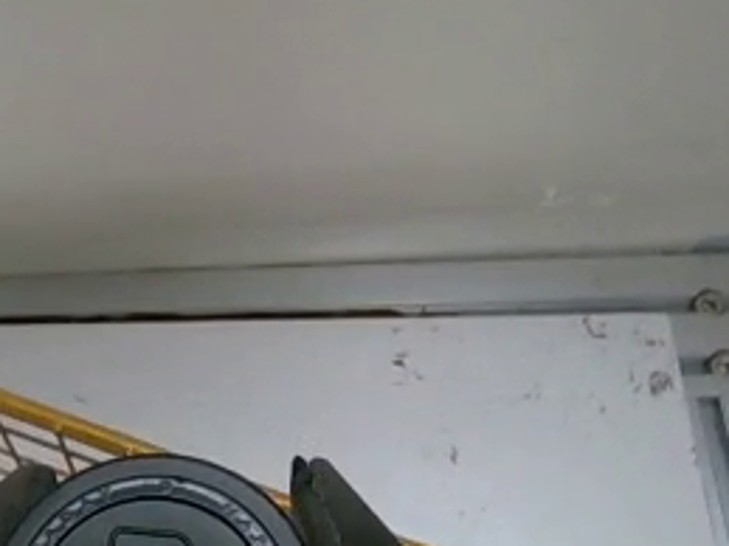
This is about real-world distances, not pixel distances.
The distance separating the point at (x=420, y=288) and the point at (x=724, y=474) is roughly 5.7 inches.
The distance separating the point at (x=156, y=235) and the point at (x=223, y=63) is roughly 4.1 inches.
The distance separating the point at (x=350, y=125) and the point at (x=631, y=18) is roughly 4.1 inches.
